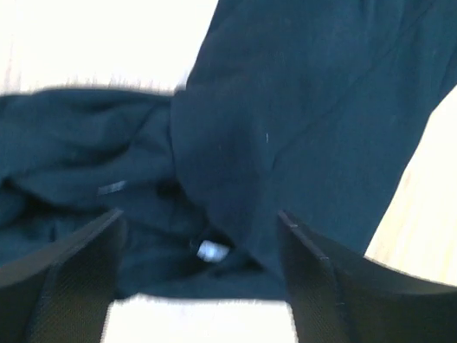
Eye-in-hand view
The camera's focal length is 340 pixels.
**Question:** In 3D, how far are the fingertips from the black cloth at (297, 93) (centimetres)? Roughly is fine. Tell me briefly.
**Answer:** Around 11 cm, I'd say.

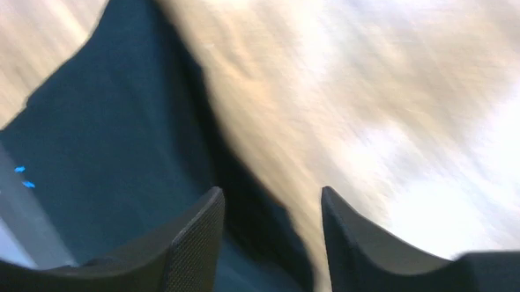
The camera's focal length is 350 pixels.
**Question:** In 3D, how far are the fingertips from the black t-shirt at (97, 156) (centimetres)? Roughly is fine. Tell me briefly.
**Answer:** Around 20 cm, I'd say.

